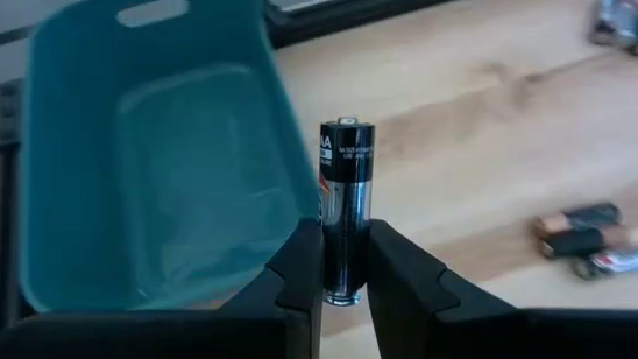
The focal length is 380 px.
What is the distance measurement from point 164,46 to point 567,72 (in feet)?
0.998

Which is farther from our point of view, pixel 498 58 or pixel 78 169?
pixel 498 58

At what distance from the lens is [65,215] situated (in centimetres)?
19.5

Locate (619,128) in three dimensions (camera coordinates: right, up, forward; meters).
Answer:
(0.211, 0.036, 0.268)

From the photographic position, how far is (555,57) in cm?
29.4

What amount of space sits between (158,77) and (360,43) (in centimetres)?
16.2

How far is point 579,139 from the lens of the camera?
10.46 inches

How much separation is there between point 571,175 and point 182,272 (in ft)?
0.861

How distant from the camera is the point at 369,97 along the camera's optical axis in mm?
284

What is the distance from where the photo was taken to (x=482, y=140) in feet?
0.877

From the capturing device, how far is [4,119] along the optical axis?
0.930 ft

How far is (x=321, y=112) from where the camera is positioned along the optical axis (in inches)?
11.01

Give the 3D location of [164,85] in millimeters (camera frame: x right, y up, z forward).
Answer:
(-122, 74, 292)

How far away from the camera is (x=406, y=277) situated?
0.235ft

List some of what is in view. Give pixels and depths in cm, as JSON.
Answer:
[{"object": "black-and-silver battery", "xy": [347, 185], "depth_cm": 9.2}]

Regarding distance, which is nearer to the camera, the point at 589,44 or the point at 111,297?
the point at 111,297

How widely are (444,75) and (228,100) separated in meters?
0.166
